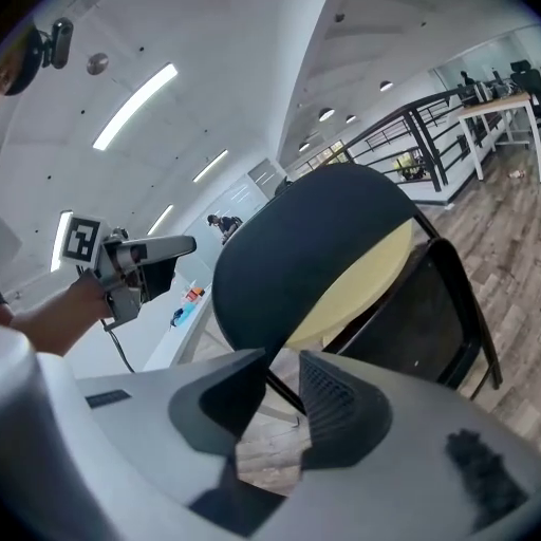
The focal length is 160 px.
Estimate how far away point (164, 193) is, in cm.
397.0
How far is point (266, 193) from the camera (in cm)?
483.3
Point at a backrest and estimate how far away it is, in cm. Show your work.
Location: (301, 241)
Opposite edges: (260, 212), (331, 283)
Apparent size = √((331 - 260)² + (283 - 212)²) = 100 px
Actual size ≈ 17.5 cm
Distance from the camera = focal length · actual size / apparent size = 160 · 17.5 / 100 = 28.0 cm
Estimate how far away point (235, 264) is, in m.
0.247
